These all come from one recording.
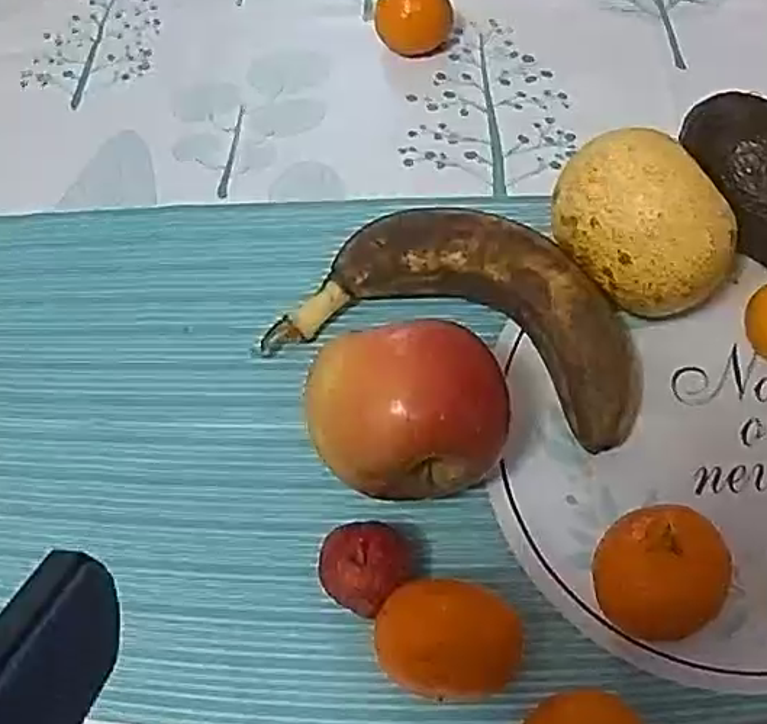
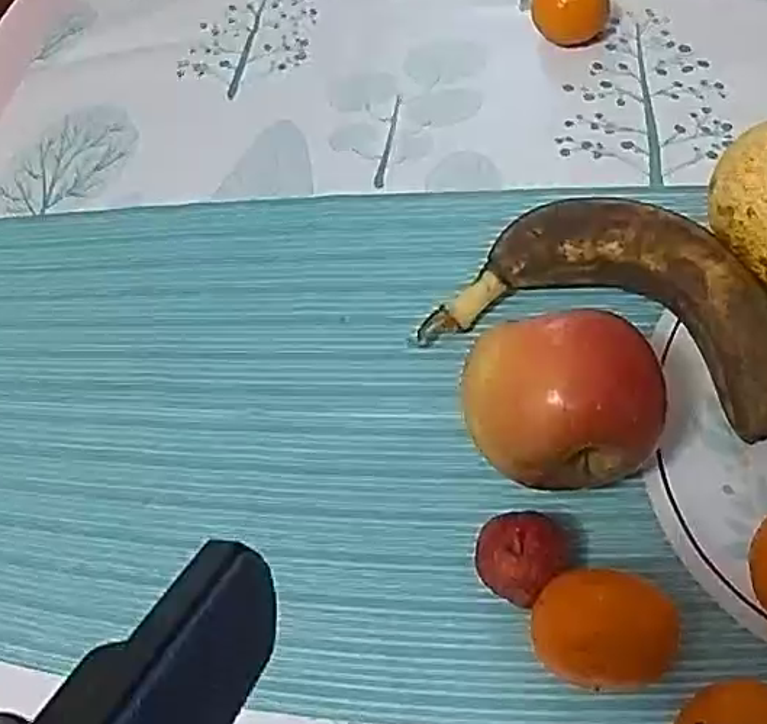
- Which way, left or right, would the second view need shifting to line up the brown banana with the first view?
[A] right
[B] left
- [B]
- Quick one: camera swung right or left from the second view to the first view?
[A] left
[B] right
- [B]
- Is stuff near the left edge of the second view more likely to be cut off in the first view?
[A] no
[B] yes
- [B]
